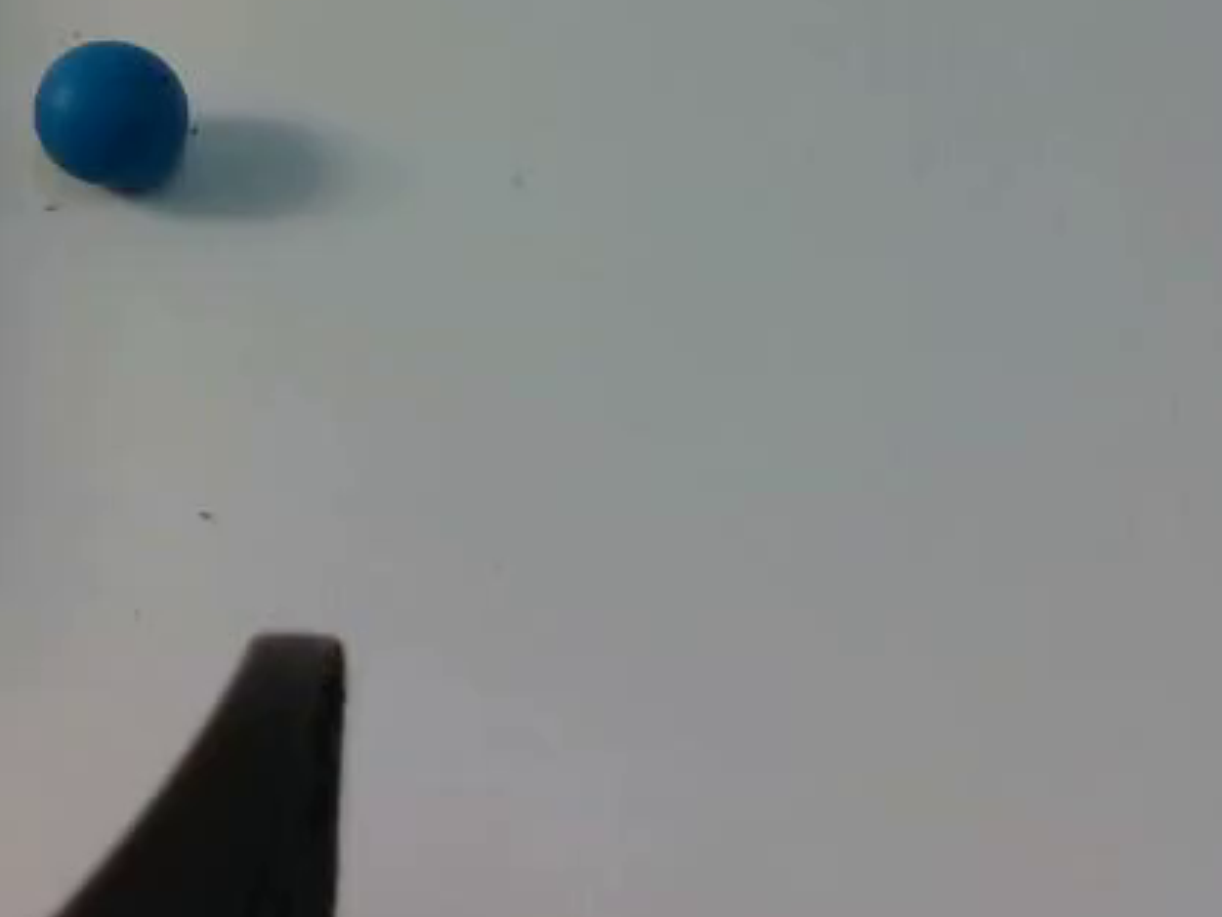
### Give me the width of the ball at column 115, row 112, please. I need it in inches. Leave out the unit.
1.6

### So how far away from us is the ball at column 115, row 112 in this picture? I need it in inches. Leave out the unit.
19.0

